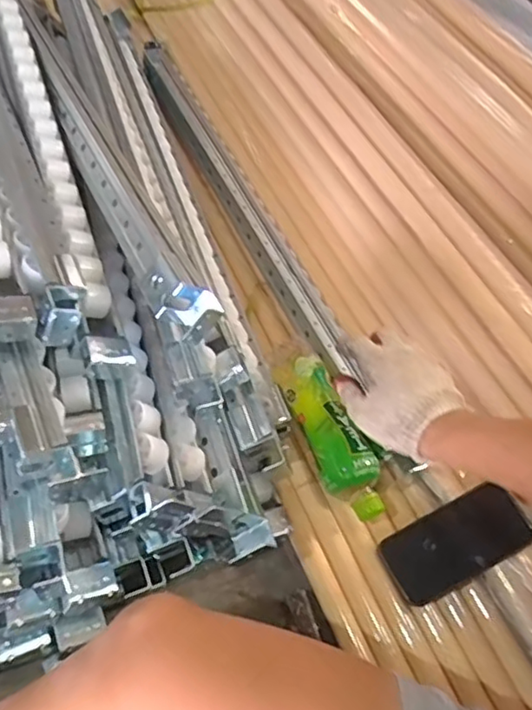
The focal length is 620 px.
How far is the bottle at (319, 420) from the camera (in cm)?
70.9
